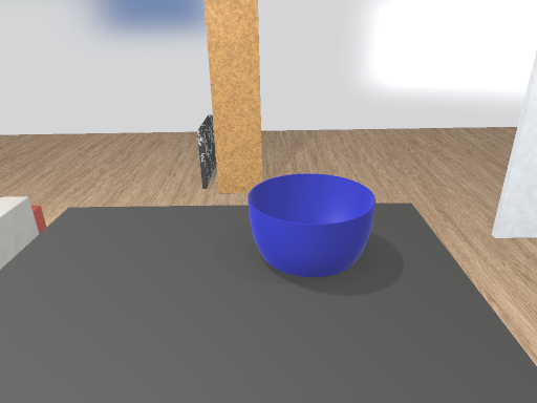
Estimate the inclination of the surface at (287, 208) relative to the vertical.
13°
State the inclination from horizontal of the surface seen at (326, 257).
79°
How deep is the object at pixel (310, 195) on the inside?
101 mm
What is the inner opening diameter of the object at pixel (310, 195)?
208 mm
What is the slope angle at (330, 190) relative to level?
87°
